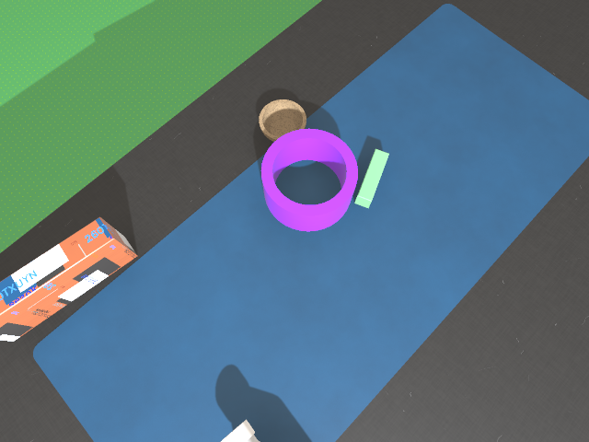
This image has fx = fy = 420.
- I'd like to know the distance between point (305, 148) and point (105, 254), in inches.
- Approx. 9.1 inches.
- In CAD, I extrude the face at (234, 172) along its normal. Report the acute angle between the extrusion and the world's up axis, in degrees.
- Approx. 1 degree.
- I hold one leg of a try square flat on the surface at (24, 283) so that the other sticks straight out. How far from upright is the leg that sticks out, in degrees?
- Approx. 0 degrees.
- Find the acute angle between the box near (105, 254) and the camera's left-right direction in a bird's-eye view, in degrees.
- Approx. 38 degrees.
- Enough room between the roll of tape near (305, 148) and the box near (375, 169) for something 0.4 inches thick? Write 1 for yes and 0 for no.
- 0
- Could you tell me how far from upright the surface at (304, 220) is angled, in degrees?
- Approx. 0 degrees.
